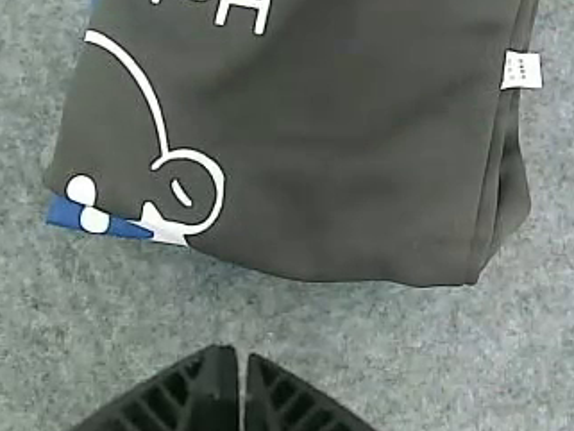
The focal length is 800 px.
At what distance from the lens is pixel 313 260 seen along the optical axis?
0.876 ft

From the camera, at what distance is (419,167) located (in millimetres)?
261

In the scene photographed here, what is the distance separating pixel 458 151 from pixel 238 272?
92mm

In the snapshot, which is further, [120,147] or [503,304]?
[503,304]

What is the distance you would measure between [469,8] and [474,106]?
3.3cm

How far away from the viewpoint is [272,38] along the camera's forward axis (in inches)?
10.46

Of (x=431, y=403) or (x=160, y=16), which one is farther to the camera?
(x=431, y=403)

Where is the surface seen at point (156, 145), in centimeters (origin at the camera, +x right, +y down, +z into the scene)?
(-4.2, -2.3, 26.3)

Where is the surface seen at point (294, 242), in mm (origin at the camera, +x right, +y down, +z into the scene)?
(2, 9, 265)

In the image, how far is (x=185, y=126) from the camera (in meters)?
0.265

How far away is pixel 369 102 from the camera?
0.264 meters

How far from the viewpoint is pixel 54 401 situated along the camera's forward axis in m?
0.279

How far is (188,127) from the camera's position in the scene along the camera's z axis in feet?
0.869

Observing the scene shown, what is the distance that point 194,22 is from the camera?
26.5 centimetres

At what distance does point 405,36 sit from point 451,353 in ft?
0.401

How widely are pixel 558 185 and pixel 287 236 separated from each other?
0.125 m

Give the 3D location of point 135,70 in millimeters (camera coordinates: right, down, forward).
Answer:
(-49, -47, 262)

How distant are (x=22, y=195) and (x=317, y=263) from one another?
0.107 metres

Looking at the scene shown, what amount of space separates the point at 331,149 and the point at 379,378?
3.70 inches

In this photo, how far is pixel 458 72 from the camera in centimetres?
26.5

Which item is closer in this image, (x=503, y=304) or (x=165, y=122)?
(x=165, y=122)
